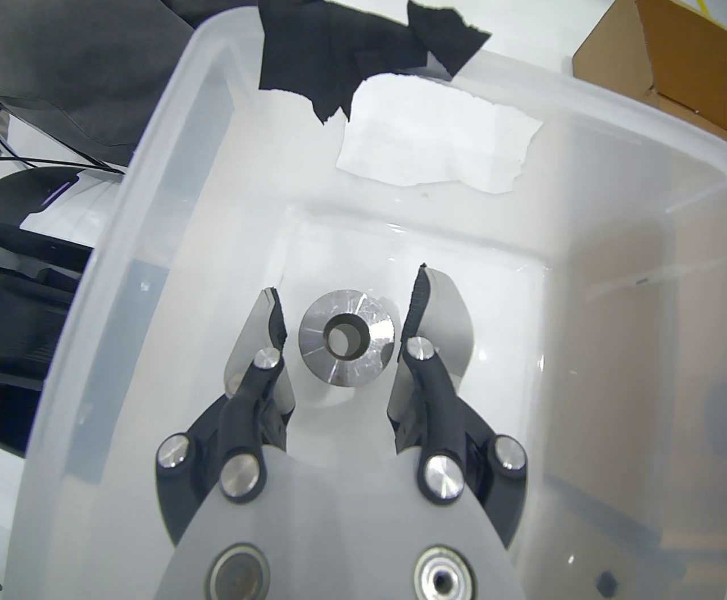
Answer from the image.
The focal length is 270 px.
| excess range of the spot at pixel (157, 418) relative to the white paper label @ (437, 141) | 1.4 inches |
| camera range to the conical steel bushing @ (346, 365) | 4.1 inches |
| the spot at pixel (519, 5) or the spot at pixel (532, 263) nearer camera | the spot at pixel (532, 263) |
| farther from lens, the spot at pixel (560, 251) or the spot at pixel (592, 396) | the spot at pixel (560, 251) |
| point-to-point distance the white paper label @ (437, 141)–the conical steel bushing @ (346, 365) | 3.7 inches |
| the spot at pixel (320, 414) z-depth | 5.8 inches |
